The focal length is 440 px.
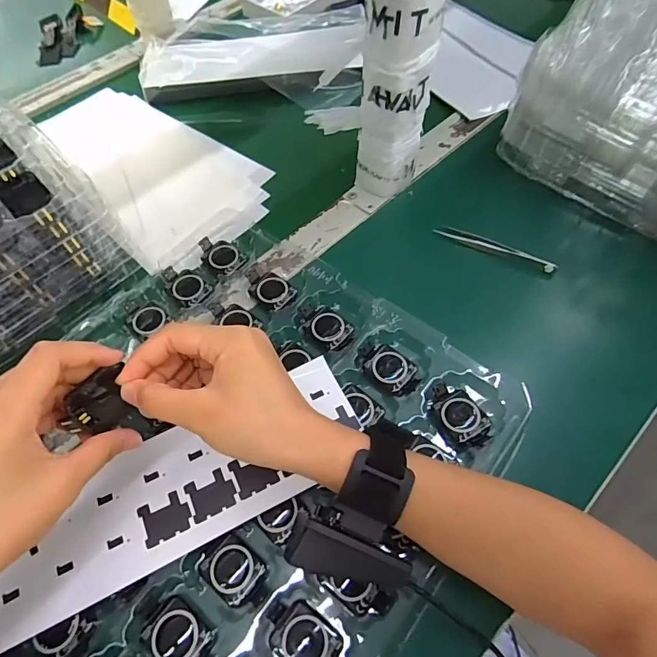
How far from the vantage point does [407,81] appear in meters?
0.361

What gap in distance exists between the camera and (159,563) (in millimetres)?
281

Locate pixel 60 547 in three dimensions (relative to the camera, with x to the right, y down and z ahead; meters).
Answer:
(-0.177, 0.145, 0.286)

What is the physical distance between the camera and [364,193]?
47.2cm

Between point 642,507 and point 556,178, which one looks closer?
point 556,178

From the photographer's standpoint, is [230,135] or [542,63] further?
[230,135]

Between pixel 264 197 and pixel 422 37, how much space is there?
0.720ft

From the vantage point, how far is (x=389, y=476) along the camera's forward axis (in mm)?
237

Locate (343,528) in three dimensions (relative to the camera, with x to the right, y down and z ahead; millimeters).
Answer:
(8, 115, 252)

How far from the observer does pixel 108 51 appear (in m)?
0.652

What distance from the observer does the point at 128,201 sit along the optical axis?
0.487m

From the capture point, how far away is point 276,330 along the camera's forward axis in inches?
14.51

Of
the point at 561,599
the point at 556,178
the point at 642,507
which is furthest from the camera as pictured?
the point at 642,507

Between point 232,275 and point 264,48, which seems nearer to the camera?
point 232,275

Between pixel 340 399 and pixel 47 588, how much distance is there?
0.744 feet

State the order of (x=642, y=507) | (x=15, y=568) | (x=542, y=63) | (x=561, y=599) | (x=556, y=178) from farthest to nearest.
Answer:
(x=642, y=507), (x=556, y=178), (x=542, y=63), (x=15, y=568), (x=561, y=599)

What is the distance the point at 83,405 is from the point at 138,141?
1.328 feet

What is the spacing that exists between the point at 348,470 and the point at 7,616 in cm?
23.5

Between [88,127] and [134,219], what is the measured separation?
180mm

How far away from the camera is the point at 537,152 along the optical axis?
44.6 centimetres

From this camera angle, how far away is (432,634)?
272 mm

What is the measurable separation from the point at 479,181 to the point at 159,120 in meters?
0.403

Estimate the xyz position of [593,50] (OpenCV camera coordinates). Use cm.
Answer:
(23.5, -24.6, 39.8)
